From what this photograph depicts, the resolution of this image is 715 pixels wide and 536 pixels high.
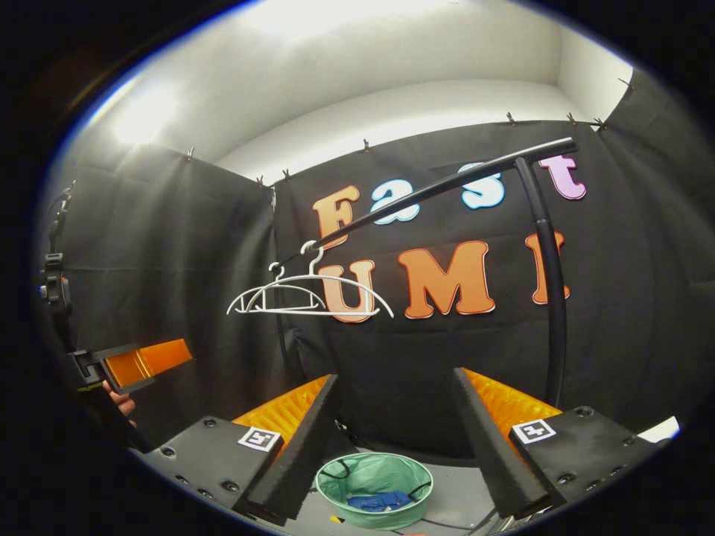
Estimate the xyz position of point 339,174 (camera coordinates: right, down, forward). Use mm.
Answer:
(-111, -593, 1251)

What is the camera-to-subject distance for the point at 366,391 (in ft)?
3.61

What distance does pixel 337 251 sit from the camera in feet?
3.81

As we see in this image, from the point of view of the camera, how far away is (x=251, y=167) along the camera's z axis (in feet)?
8.10

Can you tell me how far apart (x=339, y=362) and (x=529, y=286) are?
3.334 ft

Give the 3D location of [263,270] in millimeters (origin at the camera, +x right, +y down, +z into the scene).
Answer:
(-526, 14, 1259)

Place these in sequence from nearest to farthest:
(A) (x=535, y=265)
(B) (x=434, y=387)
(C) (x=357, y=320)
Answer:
(A) (x=535, y=265)
(B) (x=434, y=387)
(C) (x=357, y=320)

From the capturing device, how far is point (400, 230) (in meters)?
1.02

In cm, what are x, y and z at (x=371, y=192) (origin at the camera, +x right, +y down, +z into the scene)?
(6.0, -42.3, 112.5)

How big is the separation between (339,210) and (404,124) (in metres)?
1.23

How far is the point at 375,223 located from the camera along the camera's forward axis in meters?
1.09

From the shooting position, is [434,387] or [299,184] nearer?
[434,387]

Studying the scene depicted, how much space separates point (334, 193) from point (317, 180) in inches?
7.65

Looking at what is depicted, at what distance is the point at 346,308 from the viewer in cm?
108.4

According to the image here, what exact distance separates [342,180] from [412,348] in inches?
41.08

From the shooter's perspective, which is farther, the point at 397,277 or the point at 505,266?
the point at 397,277

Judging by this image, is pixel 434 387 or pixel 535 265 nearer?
pixel 535 265

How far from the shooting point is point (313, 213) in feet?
4.16

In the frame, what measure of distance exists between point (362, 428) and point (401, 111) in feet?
9.03

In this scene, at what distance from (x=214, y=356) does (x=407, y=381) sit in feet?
3.22

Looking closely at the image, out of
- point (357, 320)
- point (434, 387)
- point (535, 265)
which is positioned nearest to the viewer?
point (535, 265)

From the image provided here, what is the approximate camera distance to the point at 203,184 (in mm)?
1078

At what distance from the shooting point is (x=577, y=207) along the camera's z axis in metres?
0.65
